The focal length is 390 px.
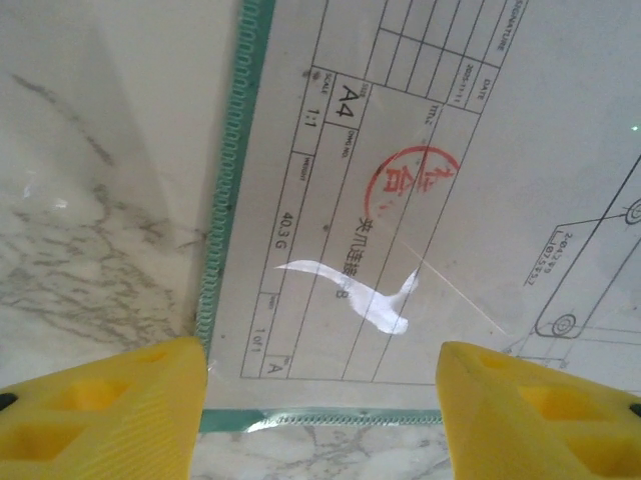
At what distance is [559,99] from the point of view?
0.292 ft

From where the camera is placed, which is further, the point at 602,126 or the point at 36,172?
the point at 602,126

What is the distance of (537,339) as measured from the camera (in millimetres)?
130

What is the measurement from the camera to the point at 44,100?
68mm

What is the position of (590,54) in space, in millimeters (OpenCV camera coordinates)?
(60, -40, 85)

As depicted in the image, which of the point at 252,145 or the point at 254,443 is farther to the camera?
the point at 254,443

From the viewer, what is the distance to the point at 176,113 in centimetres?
7.4

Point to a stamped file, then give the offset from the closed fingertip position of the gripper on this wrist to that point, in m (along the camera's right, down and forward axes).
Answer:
[421,200], offset (0.024, -0.039, -0.001)

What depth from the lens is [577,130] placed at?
0.309 feet

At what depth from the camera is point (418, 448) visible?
0.14 m

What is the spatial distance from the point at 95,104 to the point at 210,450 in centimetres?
10.3

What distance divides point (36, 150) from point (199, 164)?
0.03 meters

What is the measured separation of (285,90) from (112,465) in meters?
0.07

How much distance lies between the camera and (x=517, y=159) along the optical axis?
0.10 metres

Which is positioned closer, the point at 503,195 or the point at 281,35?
the point at 281,35

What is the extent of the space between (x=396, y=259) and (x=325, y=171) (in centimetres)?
3.1

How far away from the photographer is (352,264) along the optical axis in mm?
99

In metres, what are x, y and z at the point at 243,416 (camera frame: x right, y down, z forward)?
(-0.022, 0.053, 0.116)
